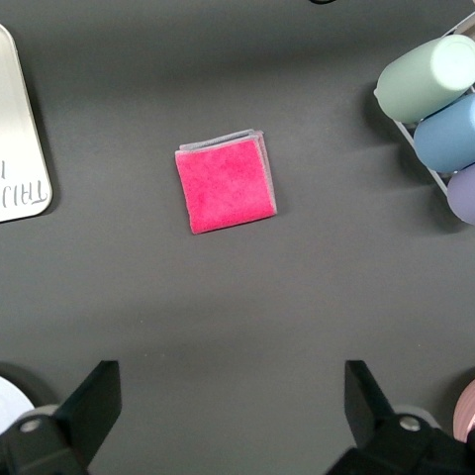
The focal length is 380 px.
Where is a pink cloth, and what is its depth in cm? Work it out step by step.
Location: (224, 170)
Edges: (217, 139), (236, 224)
Apparent span = √((236 − 217)² + (224 − 139)²) = 87 px
True span ≈ 12.0 cm
Distance = focal length × true span / apparent span = 380 × 12.0 / 87 = 52.4 cm
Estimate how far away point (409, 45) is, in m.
0.510
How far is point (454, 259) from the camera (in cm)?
54.4
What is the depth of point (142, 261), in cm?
55.5
